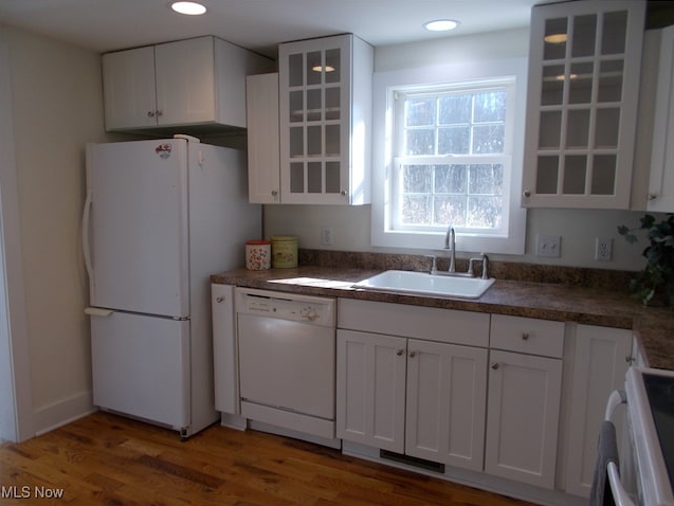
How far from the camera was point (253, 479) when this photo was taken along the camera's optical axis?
2351 mm

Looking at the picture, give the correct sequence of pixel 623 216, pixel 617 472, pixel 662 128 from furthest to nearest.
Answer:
pixel 623 216, pixel 662 128, pixel 617 472

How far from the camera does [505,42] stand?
252cm

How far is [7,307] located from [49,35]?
149 cm

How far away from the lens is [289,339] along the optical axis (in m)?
2.57

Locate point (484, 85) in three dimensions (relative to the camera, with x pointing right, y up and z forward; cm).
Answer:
(80, 91, 265)

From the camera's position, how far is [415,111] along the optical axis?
9.38 ft

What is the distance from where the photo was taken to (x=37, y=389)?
2734 millimetres

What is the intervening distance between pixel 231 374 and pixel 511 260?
65.8 inches

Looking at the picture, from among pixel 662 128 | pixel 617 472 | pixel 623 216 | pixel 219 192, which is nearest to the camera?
pixel 617 472

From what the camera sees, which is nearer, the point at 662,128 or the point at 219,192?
the point at 662,128

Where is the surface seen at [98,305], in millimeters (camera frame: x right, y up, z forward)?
(-1417, -312, 2899)

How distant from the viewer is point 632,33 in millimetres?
2052

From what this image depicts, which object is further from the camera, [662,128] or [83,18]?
[83,18]

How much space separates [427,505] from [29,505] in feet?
5.73

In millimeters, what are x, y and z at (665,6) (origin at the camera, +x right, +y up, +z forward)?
(1452, 1089, 2160)

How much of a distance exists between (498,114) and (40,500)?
2.92 meters

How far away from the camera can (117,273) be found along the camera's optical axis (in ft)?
9.17

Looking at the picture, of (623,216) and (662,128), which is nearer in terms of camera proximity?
(662,128)

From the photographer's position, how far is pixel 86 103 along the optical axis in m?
2.93

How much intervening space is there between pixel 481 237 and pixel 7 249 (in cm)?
252

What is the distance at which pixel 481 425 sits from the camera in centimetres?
217

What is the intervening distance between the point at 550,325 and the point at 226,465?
1.70m
